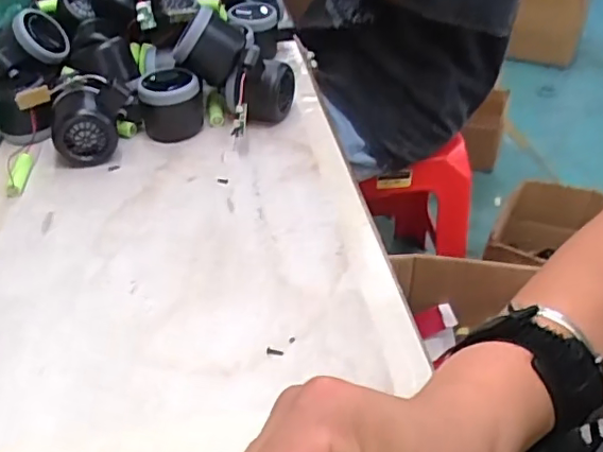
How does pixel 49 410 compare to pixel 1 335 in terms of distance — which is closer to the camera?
pixel 49 410

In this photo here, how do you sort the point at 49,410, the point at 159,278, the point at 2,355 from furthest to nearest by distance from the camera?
the point at 159,278
the point at 2,355
the point at 49,410

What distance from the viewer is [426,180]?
3.634 ft

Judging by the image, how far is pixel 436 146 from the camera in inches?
39.87

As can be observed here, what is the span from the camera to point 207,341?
0.384 metres

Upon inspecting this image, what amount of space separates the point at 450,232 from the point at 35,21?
2.863 feet

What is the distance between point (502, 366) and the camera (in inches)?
9.64

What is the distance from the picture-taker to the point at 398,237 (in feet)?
5.176

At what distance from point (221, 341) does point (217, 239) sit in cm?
10.1

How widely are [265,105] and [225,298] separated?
0.243 metres

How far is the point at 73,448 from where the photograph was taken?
1.068 feet

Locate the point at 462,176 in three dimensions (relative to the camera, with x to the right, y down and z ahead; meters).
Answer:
(0.299, -0.092, 1.123)

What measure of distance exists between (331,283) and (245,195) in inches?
5.10

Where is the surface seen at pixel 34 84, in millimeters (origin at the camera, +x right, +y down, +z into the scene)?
(-255, -136, 553)

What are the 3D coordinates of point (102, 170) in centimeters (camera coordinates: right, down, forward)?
(-18.5, -5.2, 54.1)

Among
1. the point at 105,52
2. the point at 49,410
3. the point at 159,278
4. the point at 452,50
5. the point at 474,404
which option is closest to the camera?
the point at 474,404

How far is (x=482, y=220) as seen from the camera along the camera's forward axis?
1.681 meters

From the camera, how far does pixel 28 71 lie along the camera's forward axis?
0.585m

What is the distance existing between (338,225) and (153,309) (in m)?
0.162

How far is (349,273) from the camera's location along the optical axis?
430mm

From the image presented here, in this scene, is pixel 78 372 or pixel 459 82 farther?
pixel 459 82

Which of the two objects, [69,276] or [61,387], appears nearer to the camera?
[61,387]

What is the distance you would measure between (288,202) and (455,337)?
580mm
